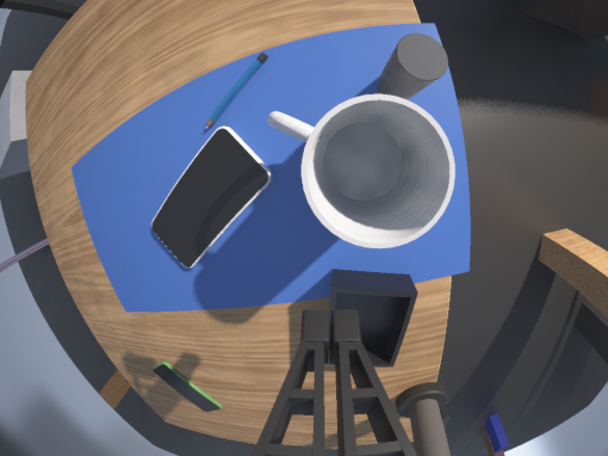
Operator: Tell me the along-axis distance from the gripper's tips to the phone at [210, 195]. [m] Just the number.
Robot: 0.152
Operator: gripper has to go right for the phone at [210, 195]?
Robot: nope
Operator: What's the approach distance from the fingertips to the tray at [376, 311] (m)? Just the number.
Robot: 0.117
Operator: How far is the tray at [376, 311] displaced sideways from the gripper fingers (m)? Just the number. Positive means left.
Robot: -0.061
Operator: How much farther forward along the tool axis is the mug at [375, 169] than the fingertips (m)? Just the number.
Robot: 0.147
